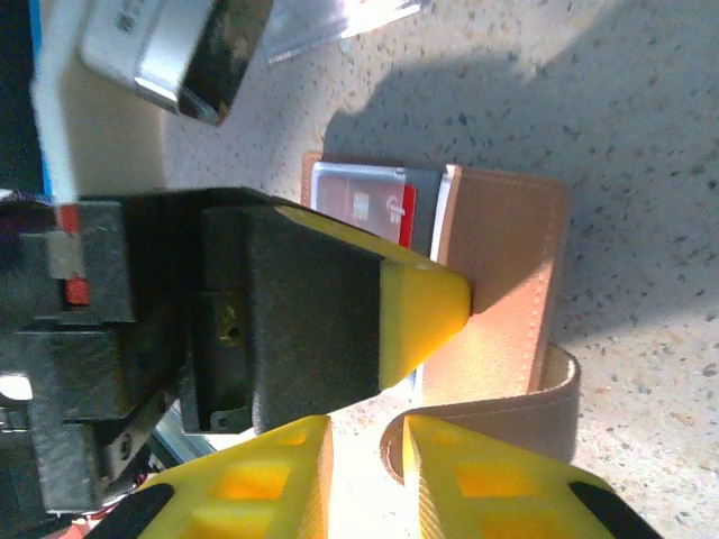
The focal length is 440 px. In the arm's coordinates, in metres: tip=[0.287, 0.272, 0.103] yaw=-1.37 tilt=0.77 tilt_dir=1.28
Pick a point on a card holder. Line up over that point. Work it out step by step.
Card holder: pixel (508, 263)
Spot straight below the gripper: (493, 363)
Gap right in the image ≈ 0.002 m
Gap up in the image ≈ 0.032 m
Image right, in the arm's axes = (cos(yaw), sin(yaw)) = (cos(-1.37), sin(-1.37)) = (0.199, -0.980)
Image up, in the arm's axes = (-sin(yaw), cos(yaw)) = (0.980, 0.199)
Move = gap right × image right + gap up × image up = 0.002 × (0.199, -0.980) + 0.032 × (0.980, 0.199) = (0.032, 0.004) m
Goal = tip + move = (0.287, 0.272) + (0.032, 0.004) = (0.319, 0.276) m
Distance to move = √(0.032² + 0.004²) = 0.032 m
Already lined up (within 0.02 m)? 0.032 ≥ 0.02, so no
